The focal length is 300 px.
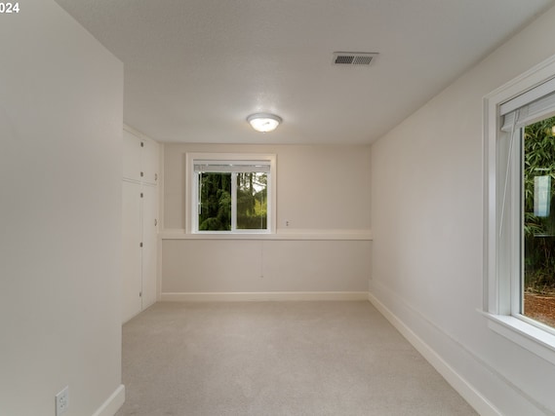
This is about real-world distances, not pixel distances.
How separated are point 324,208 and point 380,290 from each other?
4.72 feet

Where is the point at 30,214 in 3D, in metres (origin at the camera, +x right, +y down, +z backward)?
(-1.09, 0.03, -1.35)

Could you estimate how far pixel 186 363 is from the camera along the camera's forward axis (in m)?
2.64

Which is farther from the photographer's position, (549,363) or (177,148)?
(177,148)

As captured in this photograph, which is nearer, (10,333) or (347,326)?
(10,333)

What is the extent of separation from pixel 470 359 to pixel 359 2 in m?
2.35

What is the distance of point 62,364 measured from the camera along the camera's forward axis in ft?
5.07

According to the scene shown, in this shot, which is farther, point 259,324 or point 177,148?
point 177,148

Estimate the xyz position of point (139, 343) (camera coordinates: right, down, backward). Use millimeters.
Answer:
(-1389, 1375, -3068)

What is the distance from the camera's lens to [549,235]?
1677 mm

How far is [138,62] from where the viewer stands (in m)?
2.08

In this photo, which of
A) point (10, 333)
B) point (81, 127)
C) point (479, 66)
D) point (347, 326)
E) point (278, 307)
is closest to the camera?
point (10, 333)

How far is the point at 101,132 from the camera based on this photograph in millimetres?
1866

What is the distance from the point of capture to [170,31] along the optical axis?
5.62 feet

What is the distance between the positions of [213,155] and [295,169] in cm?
126

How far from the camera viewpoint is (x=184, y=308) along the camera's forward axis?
163 inches

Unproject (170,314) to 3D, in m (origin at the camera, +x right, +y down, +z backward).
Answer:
(-1.38, 1.38, -3.91)

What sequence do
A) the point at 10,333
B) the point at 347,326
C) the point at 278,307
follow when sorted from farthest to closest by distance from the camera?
the point at 278,307 → the point at 347,326 → the point at 10,333

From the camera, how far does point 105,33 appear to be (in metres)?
1.75

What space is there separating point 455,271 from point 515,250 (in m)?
0.50

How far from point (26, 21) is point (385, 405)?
9.64 ft

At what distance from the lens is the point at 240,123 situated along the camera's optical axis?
11.4ft

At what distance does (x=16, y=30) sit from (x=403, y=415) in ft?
9.60
